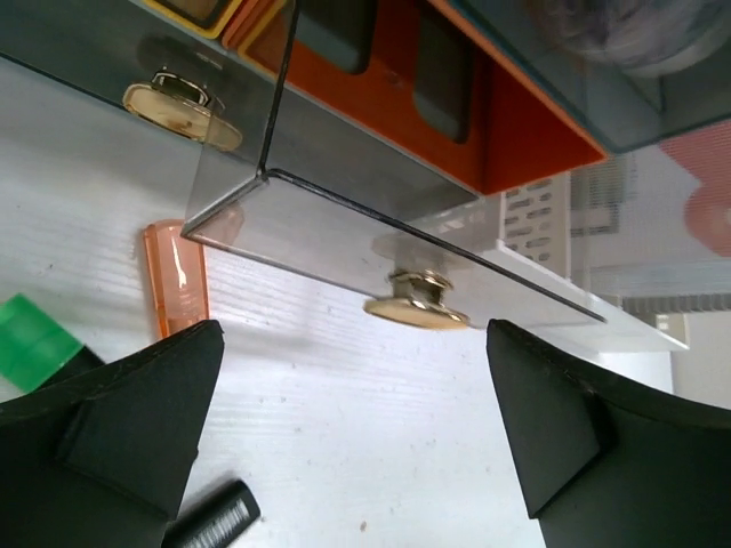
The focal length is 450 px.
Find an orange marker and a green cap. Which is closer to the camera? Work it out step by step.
Orange marker: at (175, 277), depth ≈ 21.3 cm
Green cap: at (29, 331), depth ≈ 17.3 cm
Depths: 17.3 < 21.3
Closer to the camera: green cap
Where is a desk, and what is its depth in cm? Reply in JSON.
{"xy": [343, 411], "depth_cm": 27.7}
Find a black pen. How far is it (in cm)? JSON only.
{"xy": [211, 520], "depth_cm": 20.8}
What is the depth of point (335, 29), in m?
0.195
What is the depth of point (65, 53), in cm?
18.5
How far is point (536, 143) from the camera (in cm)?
23.5
